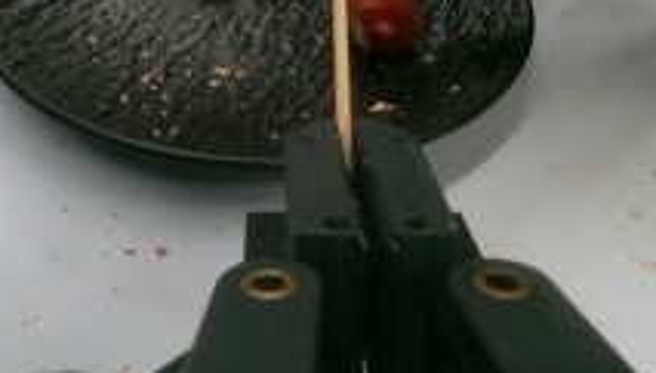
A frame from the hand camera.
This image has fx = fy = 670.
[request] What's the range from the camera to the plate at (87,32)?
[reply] 22.8 cm.
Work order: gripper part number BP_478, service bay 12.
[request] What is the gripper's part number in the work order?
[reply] The gripper's part number is BP_478.
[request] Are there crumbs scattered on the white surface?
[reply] Yes, there are some.
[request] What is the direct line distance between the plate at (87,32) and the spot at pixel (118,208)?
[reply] 7.3 cm.
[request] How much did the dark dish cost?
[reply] Can't tell from the photo.
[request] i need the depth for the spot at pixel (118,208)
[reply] 19.6 cm.
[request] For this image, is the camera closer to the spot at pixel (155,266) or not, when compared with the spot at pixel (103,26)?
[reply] Yes.
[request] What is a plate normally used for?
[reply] Serving or holding food.
